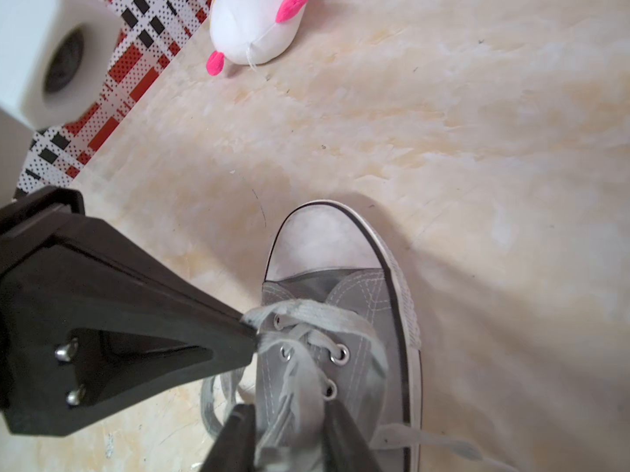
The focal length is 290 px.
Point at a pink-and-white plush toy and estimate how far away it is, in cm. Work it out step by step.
Location: (254, 32)
Endpoints: (211, 38), (294, 38)
Size in the image = 294 - 211 = 83 px
Physical size ~ 9.4 cm
Depth = focal length * physical size / size in the image = 290 * 9.4 / 83 = 32.8 cm
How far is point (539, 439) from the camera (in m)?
0.129
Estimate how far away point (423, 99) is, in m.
0.231
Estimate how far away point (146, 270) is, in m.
0.109
